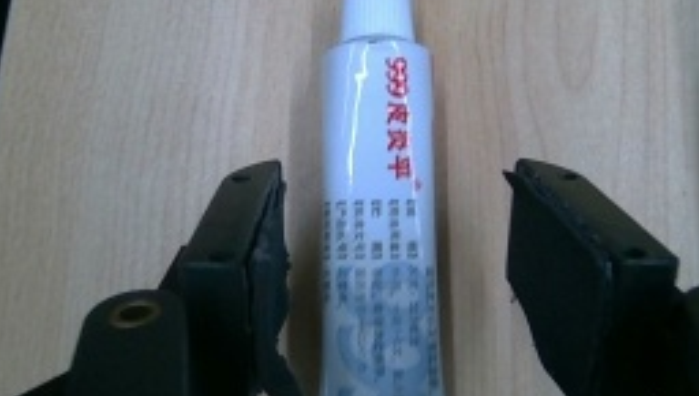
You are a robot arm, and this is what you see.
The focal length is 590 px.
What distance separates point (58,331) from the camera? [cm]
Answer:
11.7 centimeters.
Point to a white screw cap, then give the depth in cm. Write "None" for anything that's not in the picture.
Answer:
(378,4), 10.9 centimeters
